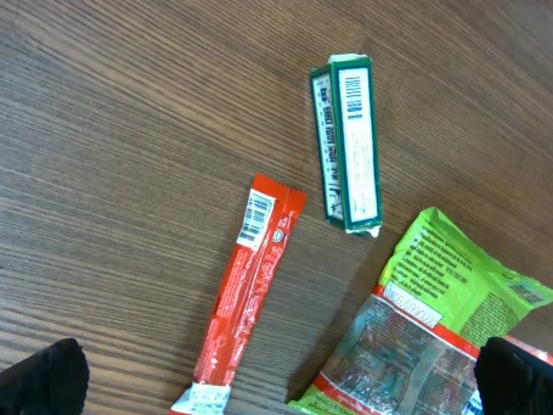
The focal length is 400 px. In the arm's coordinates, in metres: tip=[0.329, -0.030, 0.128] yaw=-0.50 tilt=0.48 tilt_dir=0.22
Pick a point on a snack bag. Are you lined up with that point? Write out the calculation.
Snack bag: at (276, 201)
Spot straight below the gripper: (193, 243)
Error right in the picture ≈ 0.049 m
Error up in the picture ≈ 0.023 m
Picture right, in the arm's axes = (cos(yaw), sin(yaw)) = (cos(-0.50), sin(-0.50)) = (0.878, -0.479)
Picture up, in the arm's axes = (-sin(yaw), cos(yaw)) = (0.479, 0.878)
Move = error right · picture right + error up · picture up = 0.049 · (0.878, -0.479) + 0.023 · (0.479, 0.878) = (0.054, -0.003) m
Goal = tip + move = (0.329, -0.030) + (0.054, -0.003) = (0.383, -0.033) m
Distance to move = √(0.054² + (-0.003)²) = 0.054 m
Lined up (within 0.02 m)? 0.054 ≥ 0.02, so no
